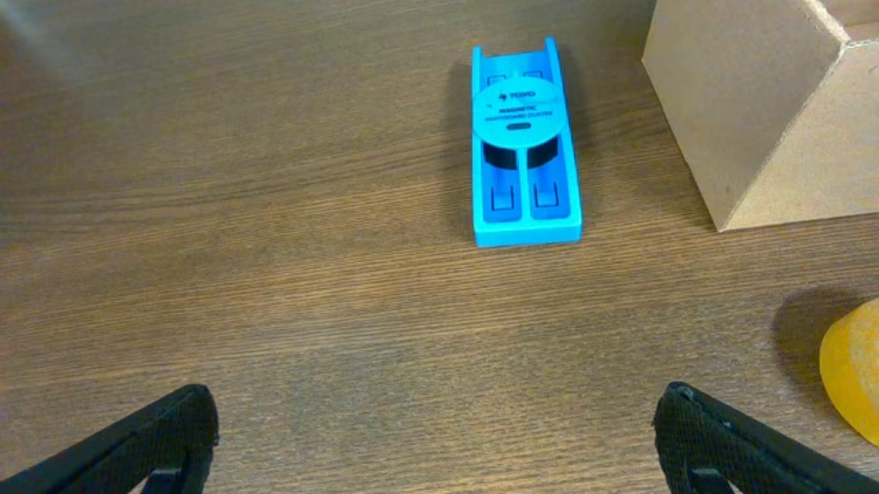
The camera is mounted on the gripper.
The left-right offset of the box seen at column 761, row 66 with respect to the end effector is 0.120 m to the right.
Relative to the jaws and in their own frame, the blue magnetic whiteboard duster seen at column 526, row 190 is 0.043 m to the right, 0.001 m up and 0.141 m forward.
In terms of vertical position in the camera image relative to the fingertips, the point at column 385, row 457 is further down.
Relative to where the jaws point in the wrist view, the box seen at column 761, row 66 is 0.061 m up.
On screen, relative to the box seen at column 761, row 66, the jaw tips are lower.
